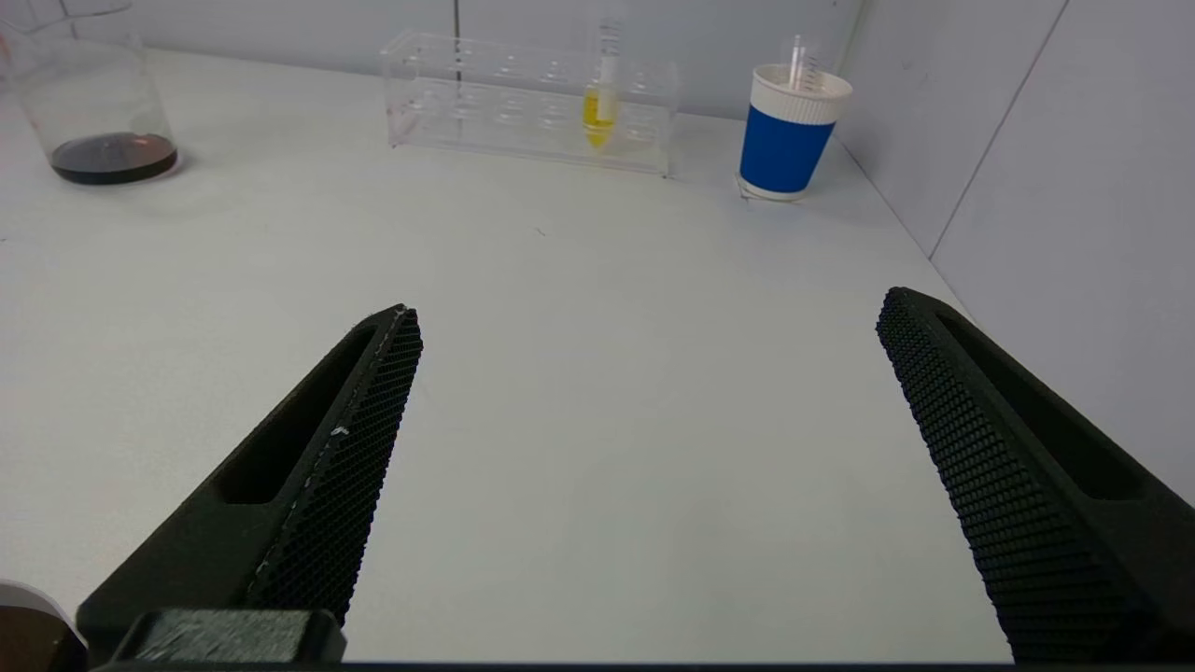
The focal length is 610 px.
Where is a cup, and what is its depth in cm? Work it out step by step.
Location: (794, 115)
Opposite edges: (778, 200), (801, 90)
Size in the image = √((801 - 778)² + (200 - 90)²) = 112 px
Physical size ≈ 8.9 cm
Distance = focal length × physical size / size in the image = 610 × 8.9 / 112 = 48.5 cm
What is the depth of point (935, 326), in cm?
10.7
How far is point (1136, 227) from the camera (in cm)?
29.0
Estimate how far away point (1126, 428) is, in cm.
28.5
